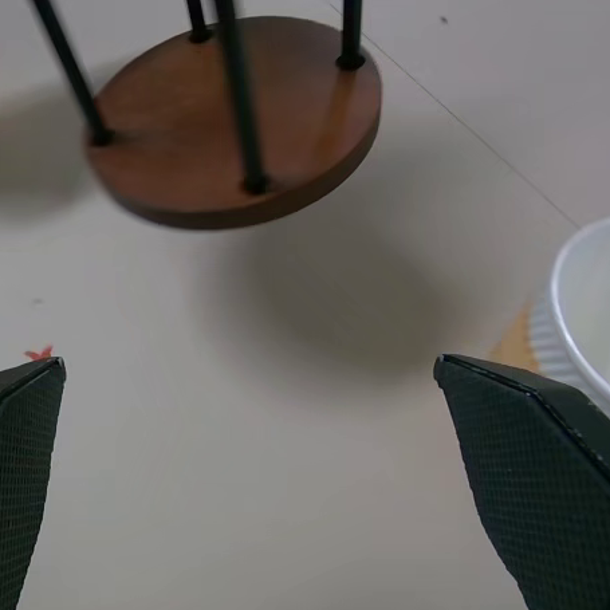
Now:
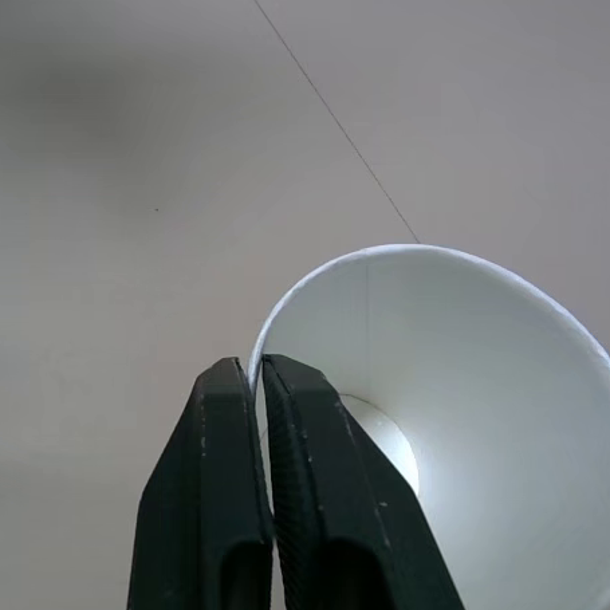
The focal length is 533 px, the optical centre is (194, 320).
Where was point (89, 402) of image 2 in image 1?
[356, 394]
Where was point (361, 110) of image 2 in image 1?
[537, 144]
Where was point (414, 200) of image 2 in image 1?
[605, 212]
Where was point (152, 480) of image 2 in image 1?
on the gripper
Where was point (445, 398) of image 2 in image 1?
out of view
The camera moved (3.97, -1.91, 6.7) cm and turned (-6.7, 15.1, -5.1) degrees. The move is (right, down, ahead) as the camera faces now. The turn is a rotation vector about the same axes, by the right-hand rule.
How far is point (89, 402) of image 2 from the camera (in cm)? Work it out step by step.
Match in image 1: (356, 394)
Lens distortion: small
Without the rotation = (356, 394) rotated by (6.7, -15.1, 5.1) degrees = (206, 336)
Shift in x = 206 − 89 = 117 px
Pixels from centre = 206 − 194 = 12 px
Depth = (focal length × move right − pixels from centre × move ahead) ÷ shift = (533 × 3.97 − 12 × 6.7) ÷ 117 = (2116.01 − 80.4) ÷ 117 = 2035.61 ÷ 117 = 17.4 cm
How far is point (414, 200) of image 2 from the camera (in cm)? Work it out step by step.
Match in image 1: (605, 212)
Lens distortion: too large to triangulate
Depth by eye ≈ 24.3 cm
